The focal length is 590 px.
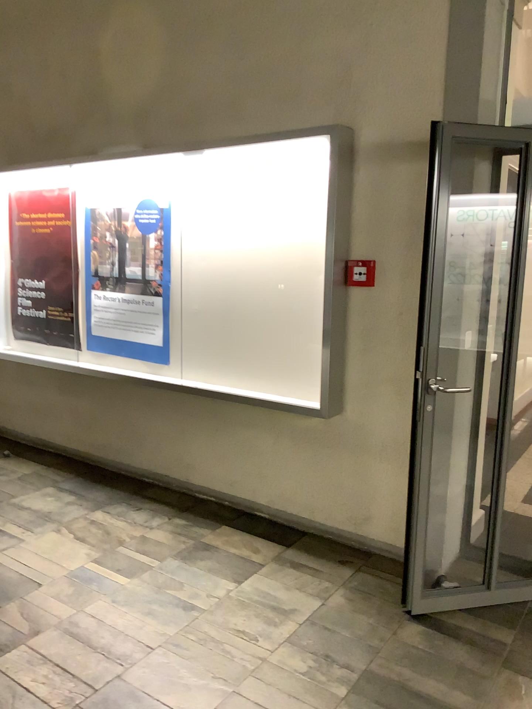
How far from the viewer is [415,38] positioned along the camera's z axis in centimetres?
277

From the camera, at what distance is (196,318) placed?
12.1ft

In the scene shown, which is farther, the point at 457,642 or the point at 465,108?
the point at 465,108

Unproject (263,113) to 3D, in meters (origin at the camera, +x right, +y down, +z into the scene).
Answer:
(-0.01, -1.31, 3.29)

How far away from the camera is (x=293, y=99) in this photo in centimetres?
318

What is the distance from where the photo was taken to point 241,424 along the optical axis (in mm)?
3629

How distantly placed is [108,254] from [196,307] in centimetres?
86

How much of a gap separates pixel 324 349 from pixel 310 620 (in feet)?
4.36

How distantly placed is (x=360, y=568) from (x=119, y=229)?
261 centimetres

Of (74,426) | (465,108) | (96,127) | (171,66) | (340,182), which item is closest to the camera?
(465,108)

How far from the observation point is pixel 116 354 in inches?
163

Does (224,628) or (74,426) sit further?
(74,426)

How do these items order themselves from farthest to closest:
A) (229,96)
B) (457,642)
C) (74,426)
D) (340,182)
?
1. (74,426)
2. (229,96)
3. (340,182)
4. (457,642)

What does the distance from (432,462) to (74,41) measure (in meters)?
3.65

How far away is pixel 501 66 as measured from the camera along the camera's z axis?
306 cm

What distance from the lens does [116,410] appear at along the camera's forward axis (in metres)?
4.26

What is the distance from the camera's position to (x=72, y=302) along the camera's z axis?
14.3 ft

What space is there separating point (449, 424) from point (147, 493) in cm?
209

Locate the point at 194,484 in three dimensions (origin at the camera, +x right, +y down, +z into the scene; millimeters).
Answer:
(-468, 912, 3883)

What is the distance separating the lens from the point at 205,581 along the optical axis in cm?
287

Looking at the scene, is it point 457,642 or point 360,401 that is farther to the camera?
point 360,401

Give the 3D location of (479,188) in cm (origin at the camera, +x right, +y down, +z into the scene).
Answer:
(96, -71, 263)

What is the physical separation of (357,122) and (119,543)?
2578 mm
